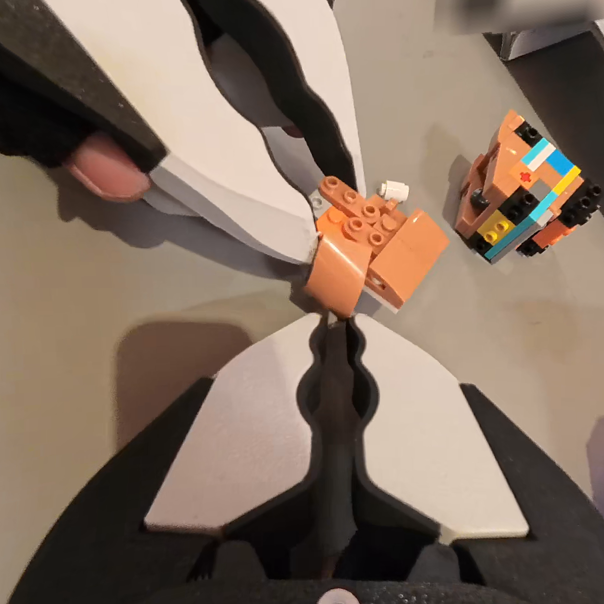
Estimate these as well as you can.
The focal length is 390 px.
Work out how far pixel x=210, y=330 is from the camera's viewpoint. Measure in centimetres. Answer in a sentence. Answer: Seen from the camera, pixel x=210, y=330 lies at a depth of 15 centimetres.
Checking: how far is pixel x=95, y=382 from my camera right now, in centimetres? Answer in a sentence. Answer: The scene depth at pixel x=95, y=382 is 14 centimetres.
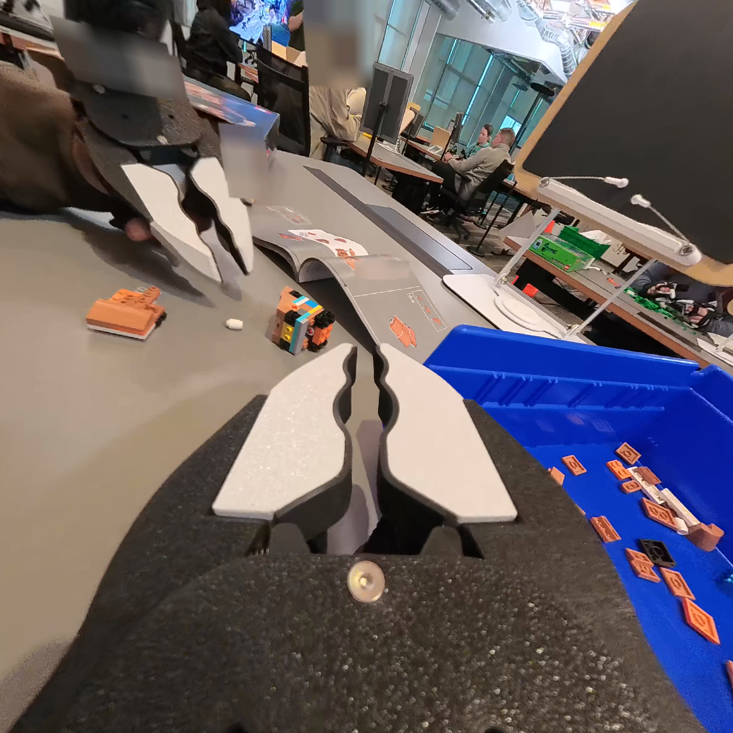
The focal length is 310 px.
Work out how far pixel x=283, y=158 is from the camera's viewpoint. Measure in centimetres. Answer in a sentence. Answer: Seen from the camera, pixel x=283, y=158 lies at a depth of 68 centimetres.
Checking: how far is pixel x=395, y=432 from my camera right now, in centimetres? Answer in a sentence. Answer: The scene depth at pixel x=395, y=432 is 8 centimetres.
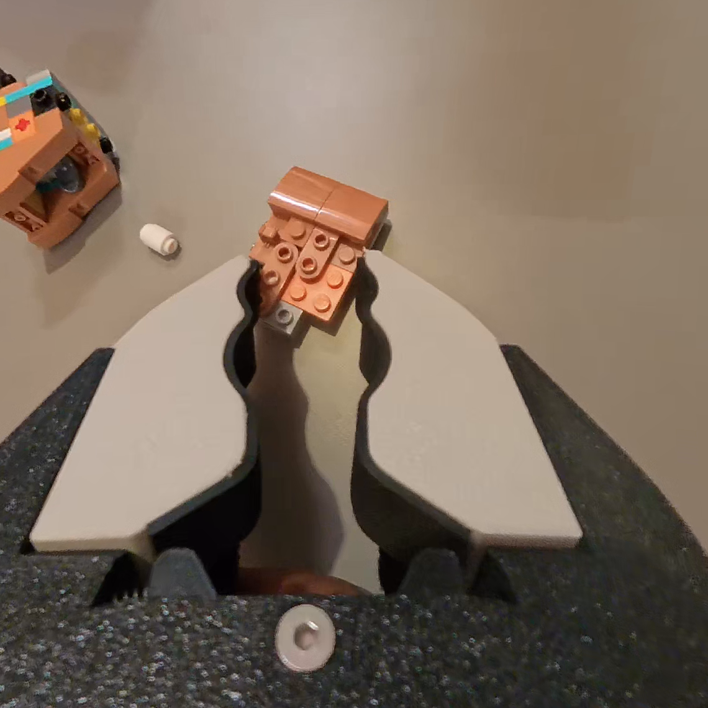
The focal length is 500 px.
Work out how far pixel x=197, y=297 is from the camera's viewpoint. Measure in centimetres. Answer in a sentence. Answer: Seen from the camera, pixel x=197, y=297 lies at a depth of 10 centimetres.
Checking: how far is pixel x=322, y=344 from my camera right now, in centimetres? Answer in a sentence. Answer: The scene depth at pixel x=322, y=344 is 15 centimetres.
